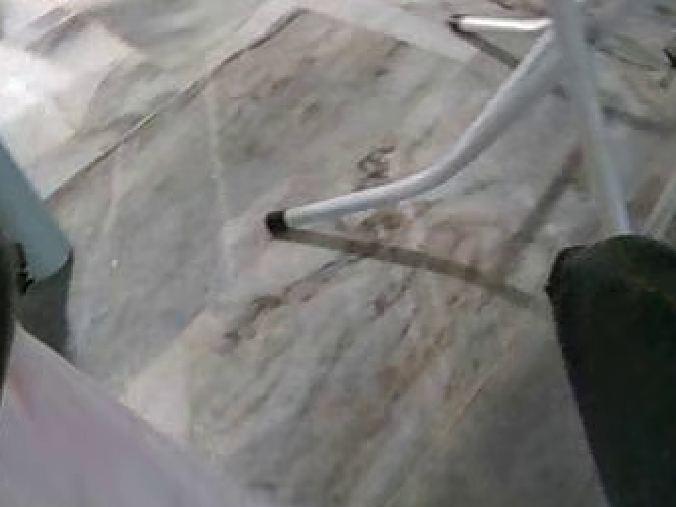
What's the camera's distance to pixel [49, 122]?
a: 2 ft
b: 4 ft
-> b
what's the real distance pixel [510, 254] to pixel [175, 57]
No need to be exact.
-> 2 ft
Now determine: pixel [413, 69] or pixel [510, 254], which is farther from the camera?
a: pixel [413, 69]
b: pixel [510, 254]
-> a
Ranking pixel [5, 345] and pixel [175, 57] by distance from the camera, which comes out farther?
a: pixel [175, 57]
b: pixel [5, 345]
-> a
What is the true 3D distance from pixel [293, 86] to pixel [124, 37]? No need to be exact.
-> 1 ft
How much distance separates the camera from pixel [293, 86]?
a: 4 ft
b: 2 ft
-> a
What distance is pixel [124, 37] from the camera at?
a: 8 ft
b: 4 ft
-> b
